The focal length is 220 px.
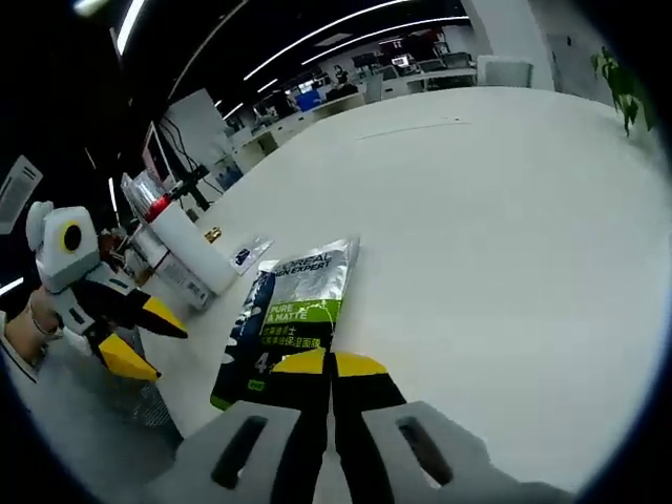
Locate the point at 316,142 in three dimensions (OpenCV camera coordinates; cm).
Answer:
(-4.9, -32.8, 60.4)

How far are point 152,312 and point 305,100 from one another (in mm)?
2910

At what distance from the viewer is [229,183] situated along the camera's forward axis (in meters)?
3.554

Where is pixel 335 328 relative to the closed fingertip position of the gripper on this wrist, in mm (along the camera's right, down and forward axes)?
(-10, -4, 17)

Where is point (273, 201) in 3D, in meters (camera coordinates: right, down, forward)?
(-0.106, -0.091, 0.378)

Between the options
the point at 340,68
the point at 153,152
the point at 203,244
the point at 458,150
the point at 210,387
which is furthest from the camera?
the point at 340,68

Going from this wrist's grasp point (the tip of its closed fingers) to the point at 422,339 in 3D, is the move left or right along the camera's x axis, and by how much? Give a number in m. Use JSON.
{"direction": "right", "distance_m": 0.040}

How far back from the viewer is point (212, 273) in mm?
224

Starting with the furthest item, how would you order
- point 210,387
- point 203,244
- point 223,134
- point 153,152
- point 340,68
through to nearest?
point 340,68 > point 223,134 > point 153,152 > point 203,244 > point 210,387

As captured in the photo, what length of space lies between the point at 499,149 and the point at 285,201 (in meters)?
0.338

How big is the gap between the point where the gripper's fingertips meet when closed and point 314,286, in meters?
0.058

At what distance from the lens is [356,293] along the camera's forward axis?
159 mm

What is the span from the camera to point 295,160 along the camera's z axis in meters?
0.539

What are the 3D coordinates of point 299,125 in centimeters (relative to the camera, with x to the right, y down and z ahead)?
(-41.2, -157.7, 241.9)

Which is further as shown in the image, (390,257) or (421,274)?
(390,257)

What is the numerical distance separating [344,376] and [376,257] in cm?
10.9

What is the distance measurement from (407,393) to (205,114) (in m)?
5.018

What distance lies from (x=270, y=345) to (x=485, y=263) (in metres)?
0.164

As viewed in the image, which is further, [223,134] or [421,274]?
[223,134]

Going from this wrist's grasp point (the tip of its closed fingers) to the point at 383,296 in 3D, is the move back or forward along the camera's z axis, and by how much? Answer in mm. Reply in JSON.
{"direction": "forward", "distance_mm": 20}

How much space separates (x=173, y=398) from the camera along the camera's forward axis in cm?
14.6

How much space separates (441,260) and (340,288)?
75 mm

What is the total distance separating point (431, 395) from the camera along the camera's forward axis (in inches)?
3.48

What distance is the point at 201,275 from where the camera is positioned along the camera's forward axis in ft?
0.708

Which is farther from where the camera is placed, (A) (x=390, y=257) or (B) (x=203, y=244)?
(B) (x=203, y=244)

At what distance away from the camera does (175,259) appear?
0.197 metres

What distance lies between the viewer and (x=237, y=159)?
128.96 inches
